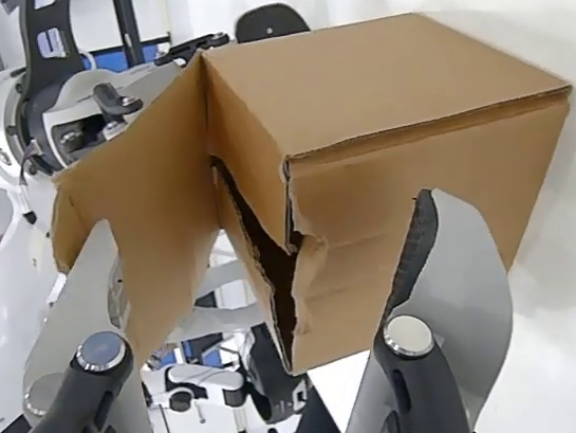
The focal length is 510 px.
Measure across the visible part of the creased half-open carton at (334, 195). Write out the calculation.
Actual size ≈ 13.3 cm
Endpoints: (53, 245), (549, 158)
Size in the image = sqrt((549 - 53)^2 + (245 - 158)^2) = 504 px
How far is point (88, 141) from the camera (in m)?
0.251
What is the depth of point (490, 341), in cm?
8.5
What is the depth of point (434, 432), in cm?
7.0
